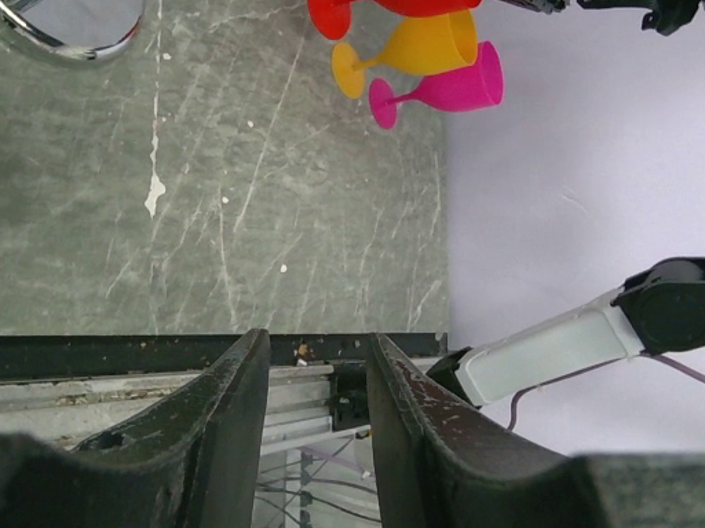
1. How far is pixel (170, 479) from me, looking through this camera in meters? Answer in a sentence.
That's 0.062 meters.
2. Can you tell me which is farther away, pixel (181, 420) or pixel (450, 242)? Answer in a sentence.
Pixel (450, 242) is more distant.
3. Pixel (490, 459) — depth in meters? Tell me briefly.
Looks like 0.067 meters.
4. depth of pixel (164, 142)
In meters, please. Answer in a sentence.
It's 0.477 meters away.
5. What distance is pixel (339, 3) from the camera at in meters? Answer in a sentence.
It's 0.614 meters away.
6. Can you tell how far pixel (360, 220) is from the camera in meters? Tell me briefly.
Around 0.729 meters.
